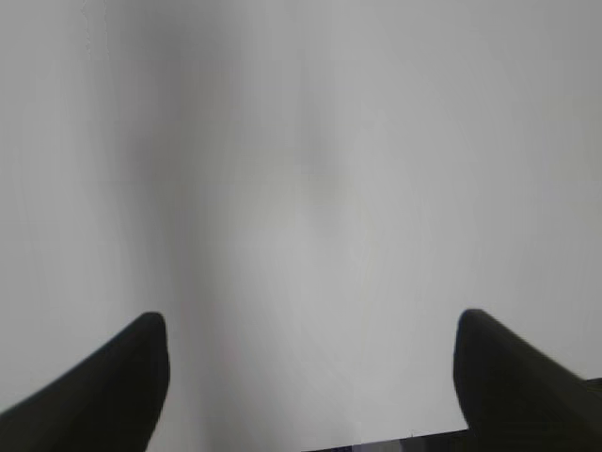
Which one is farther, camera-wise: the surface at (x=592, y=172) or the surface at (x=94, y=395)? Answer in a sentence.

Between the surface at (x=592, y=172) and the surface at (x=94, y=395), the one lying at greater depth is the surface at (x=592, y=172).

Which one is farther, camera-wise: the surface at (x=44, y=391) or the surface at (x=226, y=316)? Answer in a sentence.

Between the surface at (x=44, y=391) and the surface at (x=226, y=316), the one lying at greater depth is the surface at (x=226, y=316).

What's the z-distance of the surface at (x=183, y=399) from the camera? Answer in a sentence.

The camera's distance to the surface at (x=183, y=399) comes out to 31.9 cm.

Camera distance of the surface at (x=221, y=336)? Answer in a sentence.

Looking through the camera, the surface at (x=221, y=336) is about 31.3 cm away.

How long would a straight line from the surface at (x=44, y=391) to the surface at (x=94, y=395) be? Answer in a sentence.

The surface at (x=44, y=391) and the surface at (x=94, y=395) sit about 0.9 cm from each other.

i need the depth for the surface at (x=360, y=265)
Answer in a sentence.

The depth at the surface at (x=360, y=265) is 30.4 cm.

Tell me the distance between the surface at (x=592, y=172) and the surface at (x=183, y=399). Answer in a sentence.

The surface at (x=183, y=399) lies at a distance from the surface at (x=592, y=172) of about 30.5 cm.

